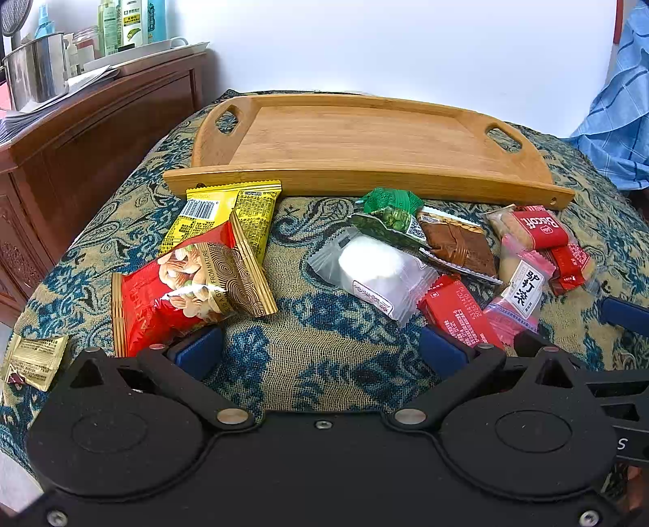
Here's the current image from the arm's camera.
Input: what is distance between the wooden cabinet at 81,134 and the empty bamboo tray at 357,178
Report lengths in meters. Just the number.
Output: 0.304
Input: what is distance between the white round sweet at 373,270 and the brown cake at 458,243
Report lengths in meters. Just the number.
Output: 0.062
Input: what is distance between the green packet at 392,213 and the Biscoff biscuit at 536,229
Report lengths in meters. Just the number.
Output: 0.107
Input: what is distance between the red nut bag at 179,284 and pixel 105,268
Report lengths in meters. Just the number.
Output: 0.111
Input: what is distance between pixel 168,215 and pixel 283,88
Report lengths in meters. Just the number.
Output: 0.512
Input: what is distance between pixel 425,19 and pixel 138,89
Report lengths in meters. Just the number.
Output: 0.565
Input: Estimate the distance between the camera and the brown cake at 458,243. Report lengths in meters. Just the number.
Output: 0.175
Input: Pixel 415,41 from pixel 257,145, distance? Report lengths in meters. Just the number.
Output: 0.485
